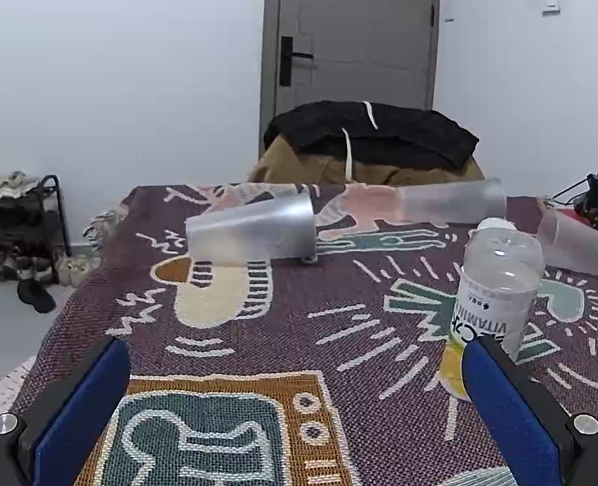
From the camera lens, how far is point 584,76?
0.91 metres

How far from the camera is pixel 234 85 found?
5.577 ft

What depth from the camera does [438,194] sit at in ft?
2.05

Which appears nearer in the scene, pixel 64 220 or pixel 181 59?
pixel 181 59

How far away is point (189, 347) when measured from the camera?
330 mm

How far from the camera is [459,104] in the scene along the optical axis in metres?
1.65

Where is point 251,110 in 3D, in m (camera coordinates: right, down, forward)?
(-0.222, -0.610, 1.767)

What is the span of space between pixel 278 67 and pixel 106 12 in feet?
2.82

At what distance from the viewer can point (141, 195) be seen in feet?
1.94

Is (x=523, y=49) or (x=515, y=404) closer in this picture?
(x=515, y=404)

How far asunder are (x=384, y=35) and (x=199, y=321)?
70.83 inches

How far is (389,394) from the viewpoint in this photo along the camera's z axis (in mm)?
290

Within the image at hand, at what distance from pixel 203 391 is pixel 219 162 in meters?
1.66

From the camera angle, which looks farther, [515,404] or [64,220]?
[64,220]

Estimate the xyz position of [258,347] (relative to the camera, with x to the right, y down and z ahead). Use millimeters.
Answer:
(-35, 91, 339)

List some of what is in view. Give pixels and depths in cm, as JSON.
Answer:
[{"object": "long frosted cup", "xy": [452, 201], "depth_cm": 62.3}, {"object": "silver-based cup", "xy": [251, 228], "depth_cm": 45.9}]

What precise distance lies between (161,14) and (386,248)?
5.200 ft

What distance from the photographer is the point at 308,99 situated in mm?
1786
